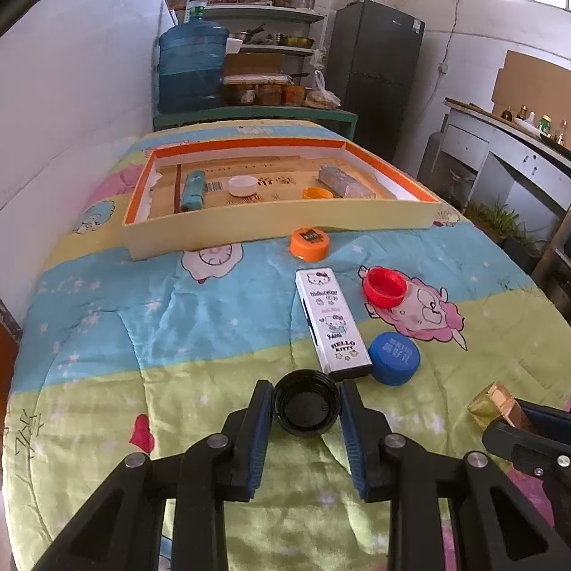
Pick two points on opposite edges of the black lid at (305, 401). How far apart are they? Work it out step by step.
Actual span ≈ 3.0 cm
Edges: (302, 369), (310, 436)
Apparent span = √((310 − 302)² + (436 − 369)²) = 67 px
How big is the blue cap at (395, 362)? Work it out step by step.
Actual span ≈ 3.0 cm
Edges: (391, 332), (399, 385)
Apparent span = √((399 − 391)² + (385 − 332)²) = 54 px
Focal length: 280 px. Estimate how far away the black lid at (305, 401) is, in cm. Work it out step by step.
Distance from the camera = focal length × actual span / apparent span = 280 × 3.0 / 67 = 12.5 cm
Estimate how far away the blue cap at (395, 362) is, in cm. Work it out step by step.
Distance from the camera = focal length × actual span / apparent span = 280 × 3.0 / 54 = 15.6 cm
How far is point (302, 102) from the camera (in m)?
0.903
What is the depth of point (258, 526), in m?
0.089
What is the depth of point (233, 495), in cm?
6.4
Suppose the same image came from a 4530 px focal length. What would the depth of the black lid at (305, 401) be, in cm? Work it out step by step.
Distance from the camera = focal length × actual span / apparent span = 4530 × 3.0 / 67 = 202.8 cm
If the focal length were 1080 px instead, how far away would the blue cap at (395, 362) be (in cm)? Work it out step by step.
Distance from the camera = focal length × actual span / apparent span = 1080 × 3.0 / 54 = 60.0 cm
